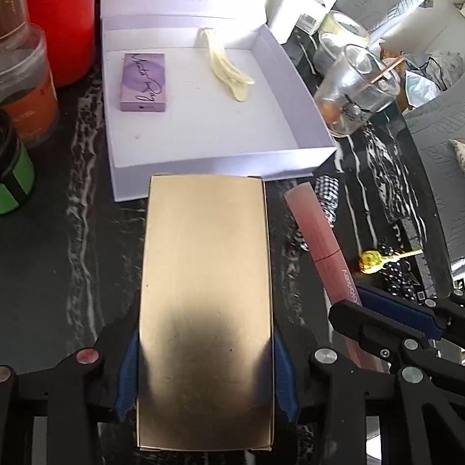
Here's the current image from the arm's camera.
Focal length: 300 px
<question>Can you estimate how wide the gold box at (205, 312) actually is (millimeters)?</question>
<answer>44 millimeters</answer>
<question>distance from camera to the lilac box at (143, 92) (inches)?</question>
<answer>12.2 inches</answer>
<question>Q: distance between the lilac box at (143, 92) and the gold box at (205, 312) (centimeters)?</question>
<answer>28.2 centimeters</answer>
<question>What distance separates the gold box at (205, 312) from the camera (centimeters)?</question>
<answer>9.5 centimeters</answer>
